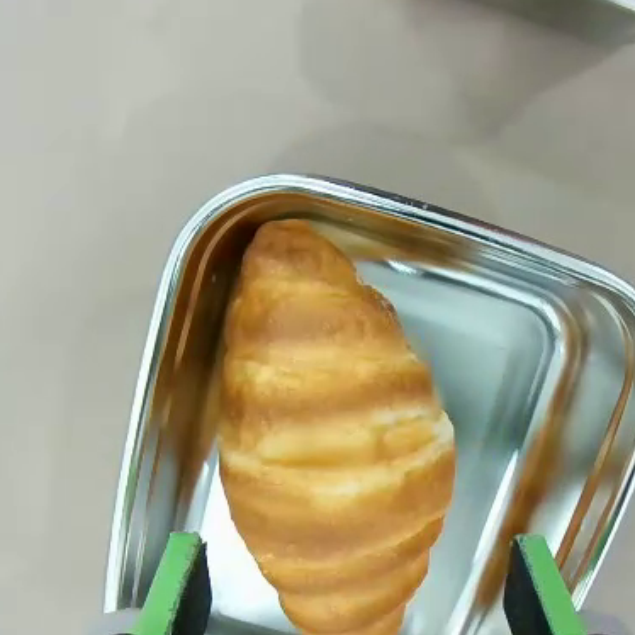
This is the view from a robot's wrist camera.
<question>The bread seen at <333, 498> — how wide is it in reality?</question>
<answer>6.7 centimetres</answer>
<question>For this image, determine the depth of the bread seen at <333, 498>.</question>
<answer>16.1 centimetres</answer>
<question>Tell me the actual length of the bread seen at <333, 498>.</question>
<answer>10.8 centimetres</answer>
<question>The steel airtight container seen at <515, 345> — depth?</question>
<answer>19.3 centimetres</answer>
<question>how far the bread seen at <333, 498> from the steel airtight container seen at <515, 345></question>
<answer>7.7 centimetres</answer>
